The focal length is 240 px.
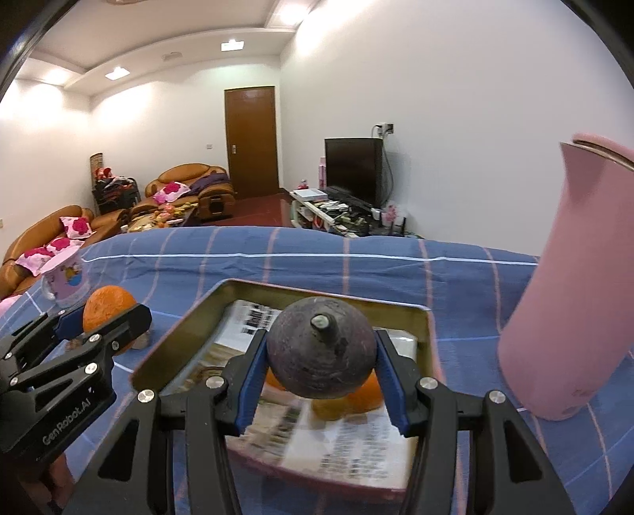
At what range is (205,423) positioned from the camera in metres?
0.05

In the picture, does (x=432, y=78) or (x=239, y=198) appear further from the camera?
(x=239, y=198)

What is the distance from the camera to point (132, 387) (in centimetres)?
11.7

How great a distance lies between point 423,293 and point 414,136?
1305 mm

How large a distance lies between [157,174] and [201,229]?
4251mm

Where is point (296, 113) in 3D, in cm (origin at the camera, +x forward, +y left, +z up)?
(287.0, 31.6, 222.7)

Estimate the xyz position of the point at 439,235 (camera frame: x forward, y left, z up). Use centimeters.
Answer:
(118.9, -64.6, 20.1)

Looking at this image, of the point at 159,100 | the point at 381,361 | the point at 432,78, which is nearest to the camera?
the point at 381,361

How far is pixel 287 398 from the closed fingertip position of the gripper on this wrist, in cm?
7.7

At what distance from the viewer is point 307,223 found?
2.15 meters

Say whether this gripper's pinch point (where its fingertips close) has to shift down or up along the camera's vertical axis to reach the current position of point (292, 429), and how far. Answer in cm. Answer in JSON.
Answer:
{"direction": "down", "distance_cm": 7.3}

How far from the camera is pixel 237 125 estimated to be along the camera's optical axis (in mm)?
3488

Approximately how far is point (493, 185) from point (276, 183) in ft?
13.20

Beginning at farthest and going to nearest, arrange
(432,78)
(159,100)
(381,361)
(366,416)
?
(159,100) > (432,78) > (366,416) > (381,361)

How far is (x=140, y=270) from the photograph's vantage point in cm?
30.7

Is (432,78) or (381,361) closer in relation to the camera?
(381,361)

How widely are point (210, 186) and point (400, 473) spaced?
3.55 m

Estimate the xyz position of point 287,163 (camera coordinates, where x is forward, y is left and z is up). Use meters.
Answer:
(3.782, 0.532, 1.830)

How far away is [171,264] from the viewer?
0.973 ft

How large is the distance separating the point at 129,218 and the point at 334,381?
3744mm

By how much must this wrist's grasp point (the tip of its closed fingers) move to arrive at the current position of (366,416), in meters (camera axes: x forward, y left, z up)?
(0.023, -0.033, -0.067)

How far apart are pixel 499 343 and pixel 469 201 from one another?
1005 millimetres

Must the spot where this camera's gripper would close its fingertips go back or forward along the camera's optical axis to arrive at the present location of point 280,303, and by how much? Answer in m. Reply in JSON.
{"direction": "forward", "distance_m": 0.106}

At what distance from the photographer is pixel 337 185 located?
187.5 centimetres

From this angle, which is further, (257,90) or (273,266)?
(257,90)

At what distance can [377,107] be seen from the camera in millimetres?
1374

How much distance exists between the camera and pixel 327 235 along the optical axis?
0.938 feet
